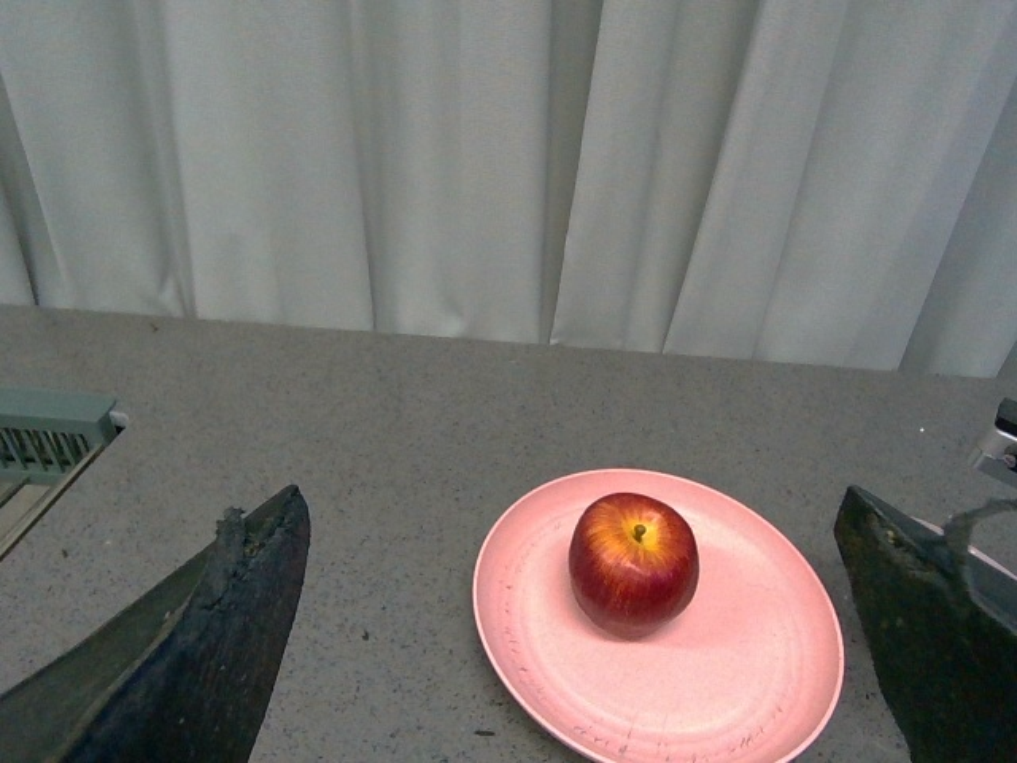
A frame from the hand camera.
The width across the apple works out to 7.5 centimetres.
Seen from the camera, the plate at (x=736, y=682) lies at a depth of 37.2 centimetres.
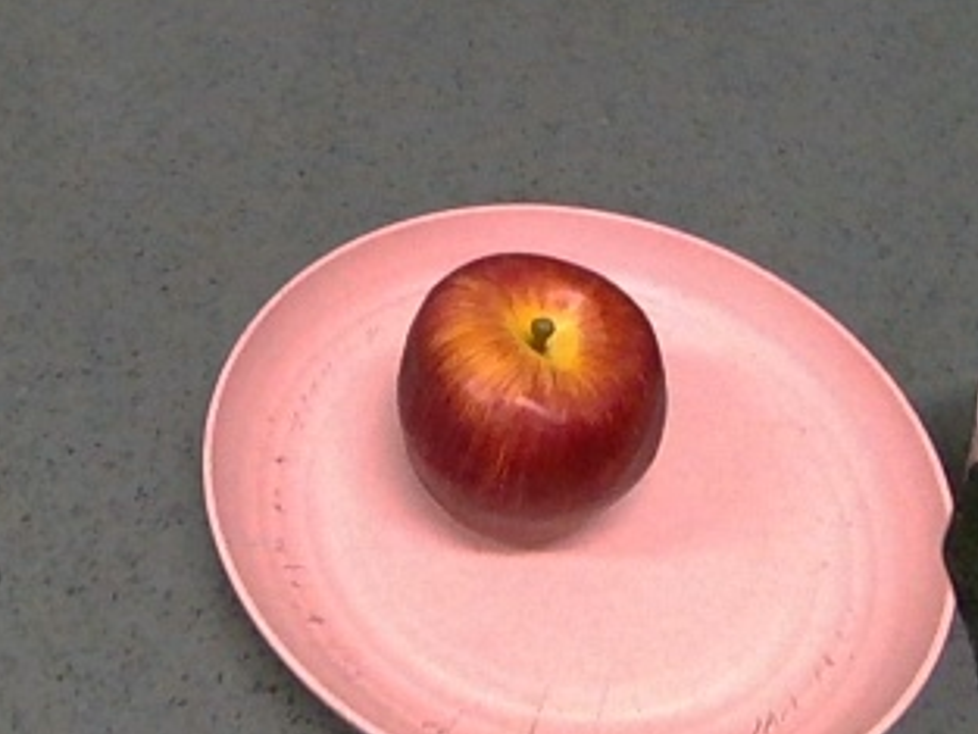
Seen from the camera, the apple lies at a depth of 34.2 centimetres.
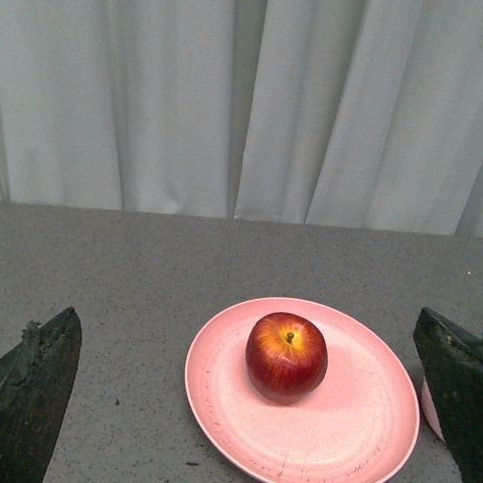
Seen from the camera, the plate at (x=351, y=432) lies at a depth of 37.3 centimetres.
